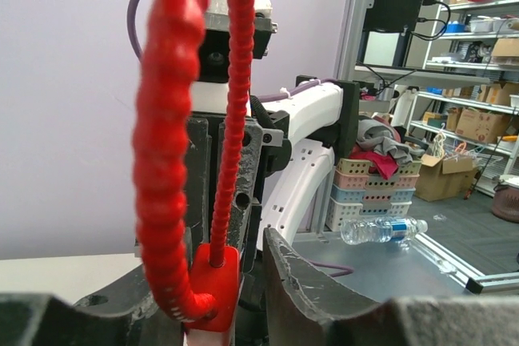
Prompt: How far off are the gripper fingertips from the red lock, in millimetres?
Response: 36

